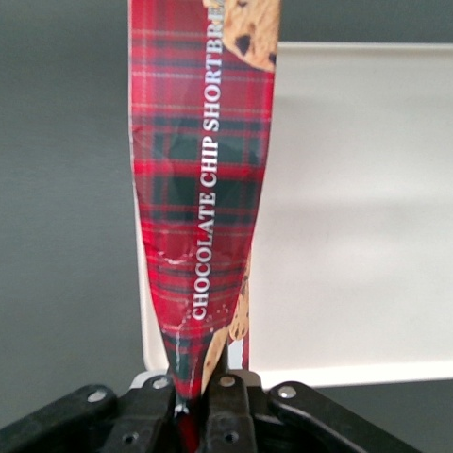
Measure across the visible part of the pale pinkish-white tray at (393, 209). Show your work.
Physical size ~ 27.6 cm
Edge pixels: (387, 44), (387, 381)
Size in pixels = 381 - 44 = 337 px
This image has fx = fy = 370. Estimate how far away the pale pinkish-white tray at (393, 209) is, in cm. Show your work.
Distance from the camera = focal length * physical size / size in pixels = 370 * 27.6 / 337 = 30.3 cm
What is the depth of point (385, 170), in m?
0.286
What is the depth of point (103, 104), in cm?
27.7
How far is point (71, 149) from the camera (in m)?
0.280
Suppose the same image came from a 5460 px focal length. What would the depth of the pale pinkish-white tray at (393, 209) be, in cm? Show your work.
Distance from the camera = focal length * physical size / size in pixels = 5460 * 27.6 / 337 = 447.2 cm
